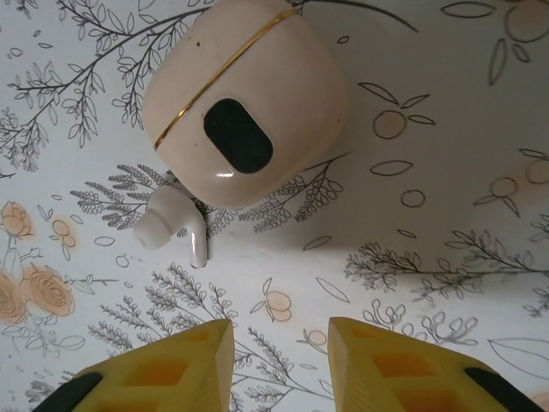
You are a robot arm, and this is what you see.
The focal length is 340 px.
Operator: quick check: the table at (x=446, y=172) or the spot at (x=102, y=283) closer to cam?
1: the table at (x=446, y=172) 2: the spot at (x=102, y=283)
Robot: 1
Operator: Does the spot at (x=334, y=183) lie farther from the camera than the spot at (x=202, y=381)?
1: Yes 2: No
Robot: 1
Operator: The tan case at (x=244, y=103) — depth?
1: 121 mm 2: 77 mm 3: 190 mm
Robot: 2
